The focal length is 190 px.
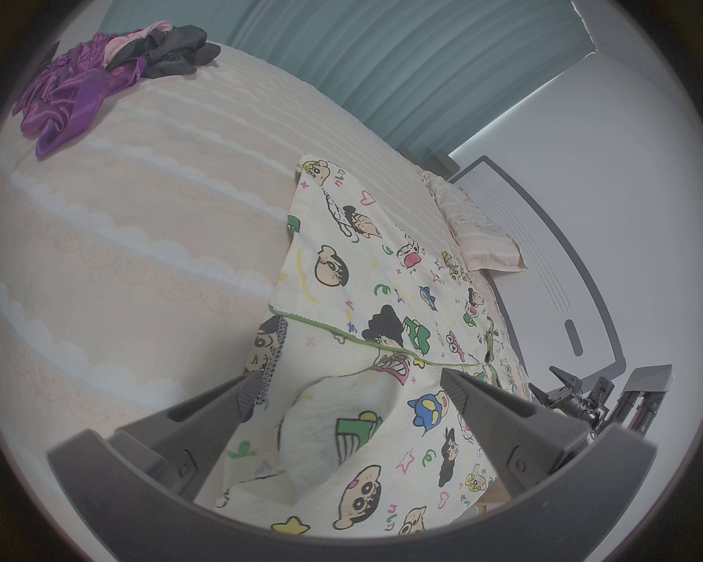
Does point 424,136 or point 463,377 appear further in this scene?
point 424,136

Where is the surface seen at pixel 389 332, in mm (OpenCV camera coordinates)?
(35, 47, 166)

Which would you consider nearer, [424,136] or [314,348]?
[314,348]

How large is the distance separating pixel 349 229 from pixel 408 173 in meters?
0.783

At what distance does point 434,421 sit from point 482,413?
0.140m

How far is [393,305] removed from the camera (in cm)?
18.5

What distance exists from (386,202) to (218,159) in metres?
0.295

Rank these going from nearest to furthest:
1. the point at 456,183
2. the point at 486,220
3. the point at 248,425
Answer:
the point at 248,425 → the point at 486,220 → the point at 456,183

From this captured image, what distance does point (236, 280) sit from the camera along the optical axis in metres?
0.109

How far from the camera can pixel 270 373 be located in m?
0.096

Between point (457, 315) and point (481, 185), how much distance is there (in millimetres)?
1156

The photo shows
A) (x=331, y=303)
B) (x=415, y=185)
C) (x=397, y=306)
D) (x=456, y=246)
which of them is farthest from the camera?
(x=415, y=185)

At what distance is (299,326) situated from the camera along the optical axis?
0.397ft

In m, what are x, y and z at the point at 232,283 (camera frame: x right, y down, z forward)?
(-0.073, 0.002, 0.107)

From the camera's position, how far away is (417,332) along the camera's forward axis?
204mm

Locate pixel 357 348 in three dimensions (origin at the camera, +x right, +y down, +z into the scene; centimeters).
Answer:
(0.5, 5.2, 14.2)

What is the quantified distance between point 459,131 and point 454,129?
1.92 inches

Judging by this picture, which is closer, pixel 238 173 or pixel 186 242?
pixel 186 242

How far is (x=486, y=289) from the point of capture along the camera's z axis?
2.276 feet

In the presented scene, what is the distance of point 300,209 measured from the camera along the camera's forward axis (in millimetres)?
167

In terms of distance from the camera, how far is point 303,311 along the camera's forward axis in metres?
0.125

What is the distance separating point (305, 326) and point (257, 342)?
3.4 centimetres

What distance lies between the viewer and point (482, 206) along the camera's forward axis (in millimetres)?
942
